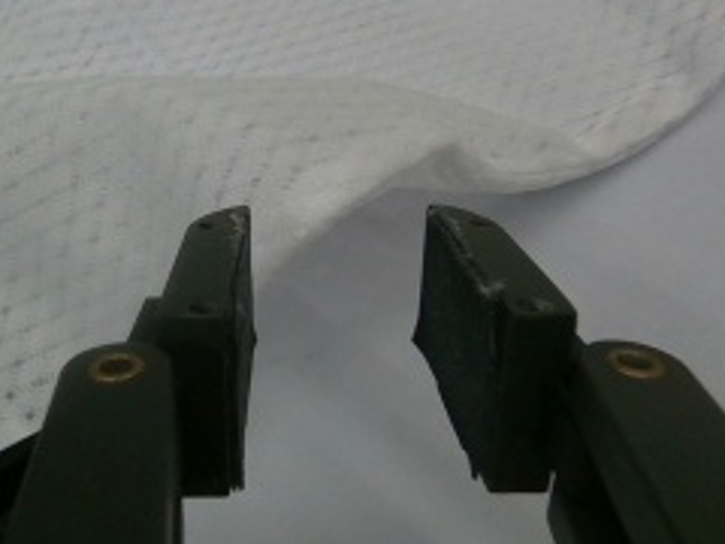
Looking at the point at (611, 7) and the point at (650, 412), the one further back is the point at (611, 7).
Measured in 3D, the distance from the point at (285, 318) to the point at (484, 346) is 3.3 in.
Of the point at (7, 288) and the point at (484, 346), the more distant from the viewpoint is the point at (7, 288).
The Euclidean distance from the point at (650, 412) to the point at (300, 340) measures 3.9 in.
The camera sees the point at (300, 340) at a depth of 6.1 in.
